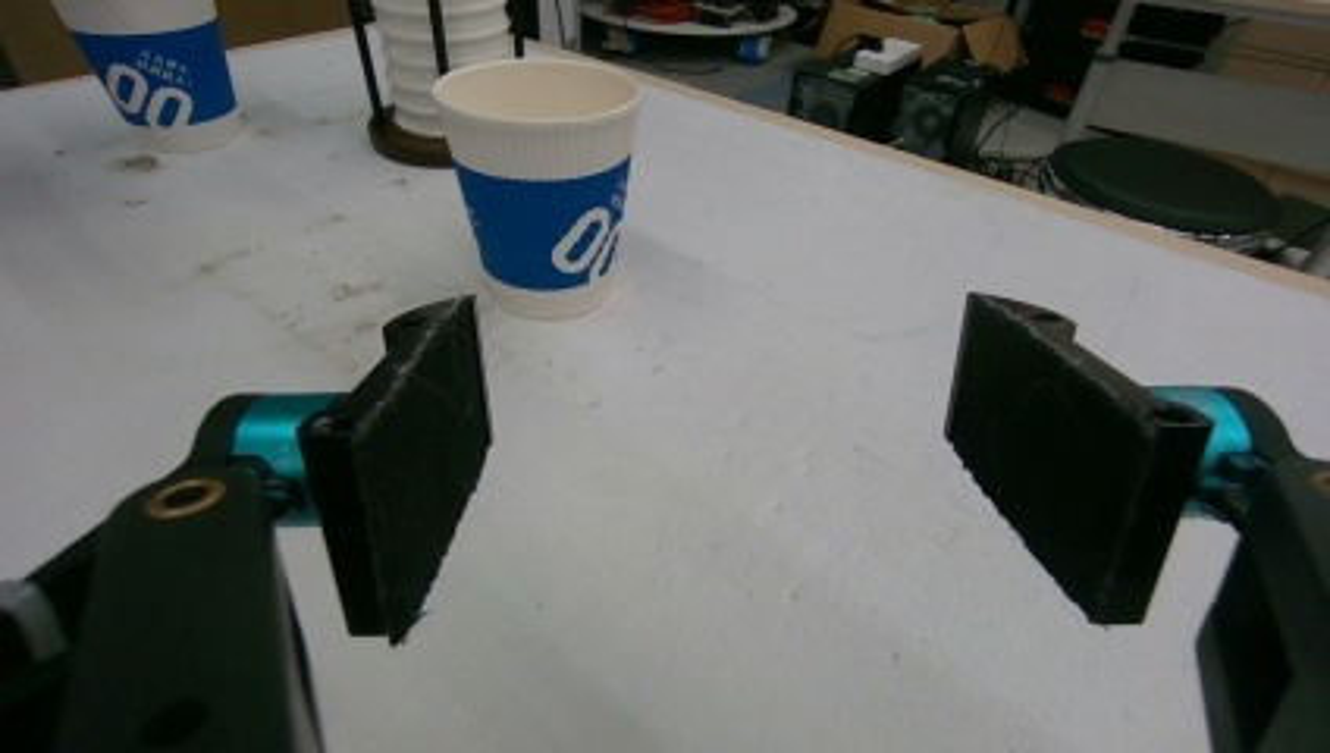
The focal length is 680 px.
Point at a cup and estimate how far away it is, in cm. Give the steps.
Pixel: (559, 98)
Endpoints: (536, 61), (536, 315)
Span in pixels = 315 - 61 = 254 px
Actual span ≈ 10.9 cm
Distance = focal length × actual span / span in pixels = 680 × 10.9 / 254 = 29.2 cm
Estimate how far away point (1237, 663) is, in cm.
6.7
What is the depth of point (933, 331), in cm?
31.0
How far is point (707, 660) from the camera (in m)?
0.186
